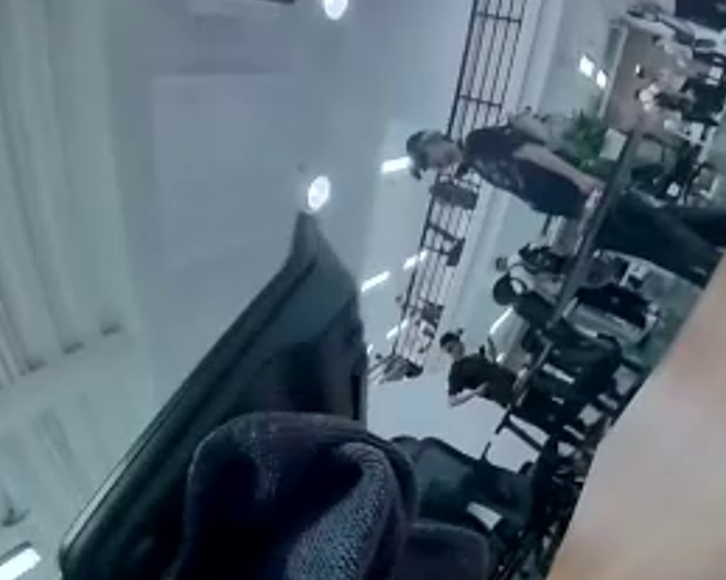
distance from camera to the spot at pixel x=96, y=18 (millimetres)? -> Approximately 1328 millimetres.
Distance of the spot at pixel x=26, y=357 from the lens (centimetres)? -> It's roughly 169.6 centimetres from the lens.
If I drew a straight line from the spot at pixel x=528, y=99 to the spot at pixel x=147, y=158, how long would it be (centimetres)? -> About 551.6 centimetres apart.
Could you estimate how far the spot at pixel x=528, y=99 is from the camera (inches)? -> It's 224.4 inches away.
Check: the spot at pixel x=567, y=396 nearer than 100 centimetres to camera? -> Nope.
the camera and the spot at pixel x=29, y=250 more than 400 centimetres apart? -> Nope.
